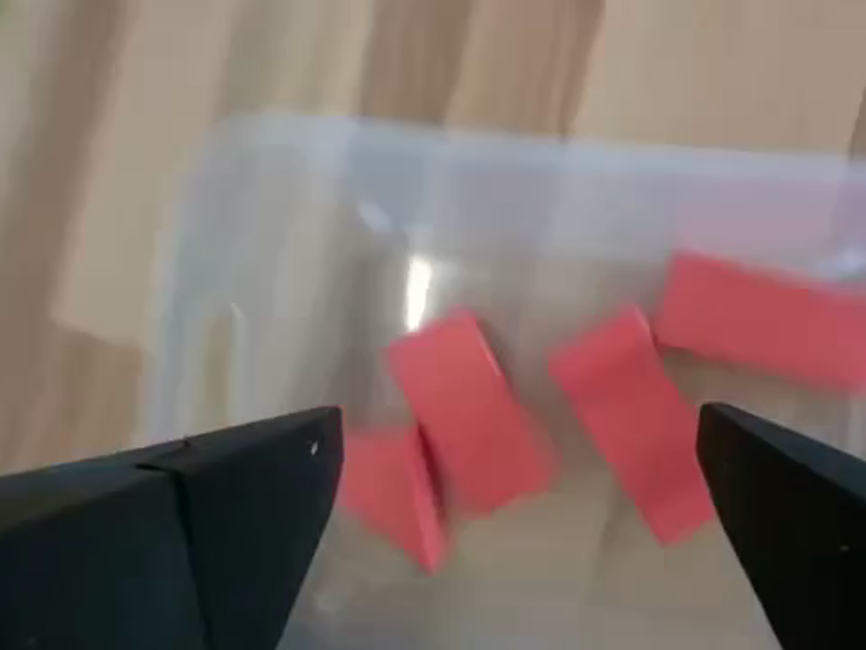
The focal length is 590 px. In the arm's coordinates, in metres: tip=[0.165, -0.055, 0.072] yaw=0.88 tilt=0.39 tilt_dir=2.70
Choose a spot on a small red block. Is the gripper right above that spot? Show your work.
Small red block: at (776, 324)
Where the gripper would land: (524, 403)
Offset right in the image ≈ 0.071 m
Offset up in the image ≈ 0.022 m
Image right, in the arm's axes = (cos(yaw), sin(yaw)) = (cos(0.88), sin(0.88)) = (0.637, 0.771)
Image up, in the arm's axes = (-sin(yaw), cos(yaw)) = (-0.771, 0.637)
Move = offset right * image right + offset up * image up = 0.071 * (0.637, 0.771) + 0.022 * (-0.771, 0.637) = (0.028, 0.069) m
Target = tip + move = (0.165, -0.055) + (0.028, 0.069) = (0.193, 0.014) m
Length of the move = sqrt(0.028^2 + 0.069^2) = 0.074 m
Lined up (within 0.02 m)? 0.074 >= 0.02, so no
